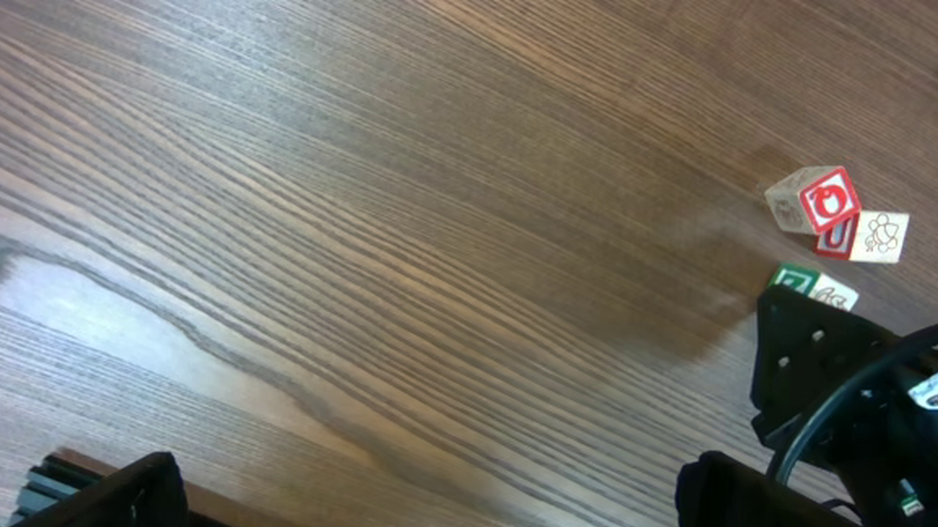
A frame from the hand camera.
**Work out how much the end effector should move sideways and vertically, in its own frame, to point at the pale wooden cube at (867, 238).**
right by 25 cm, down by 3 cm

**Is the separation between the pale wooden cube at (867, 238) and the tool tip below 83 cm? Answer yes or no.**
yes

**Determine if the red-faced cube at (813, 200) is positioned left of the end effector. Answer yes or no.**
no

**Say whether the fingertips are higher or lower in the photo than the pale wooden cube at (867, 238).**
lower

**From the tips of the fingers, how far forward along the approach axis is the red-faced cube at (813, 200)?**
about 22 cm

